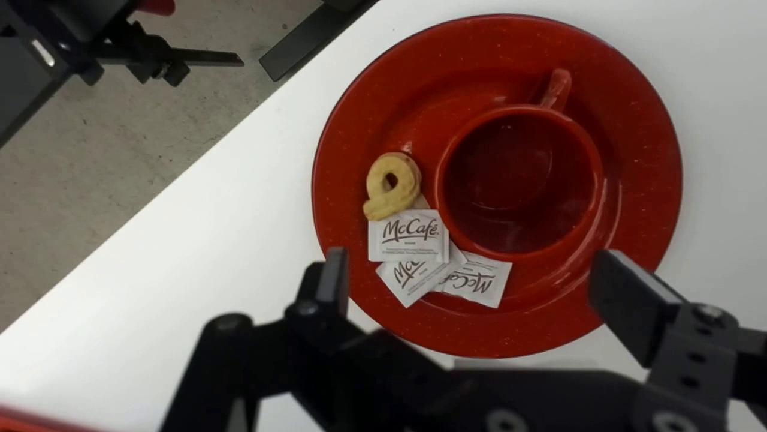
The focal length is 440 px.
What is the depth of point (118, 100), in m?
1.45
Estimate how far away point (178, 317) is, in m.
0.43
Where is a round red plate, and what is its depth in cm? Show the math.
Position in the image: (472, 65)
Edges: (367, 314), (621, 55)
Size in pixels = √((621 − 367)² + (314 − 55)²) = 363 px
Physical size ≈ 26.8 cm
Depth = focal length × physical size ÷ size in pixels = 440 × 26.8 ÷ 363 = 32.5 cm
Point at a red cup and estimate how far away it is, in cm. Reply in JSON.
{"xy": [520, 173], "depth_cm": 33.1}
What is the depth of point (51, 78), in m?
0.34
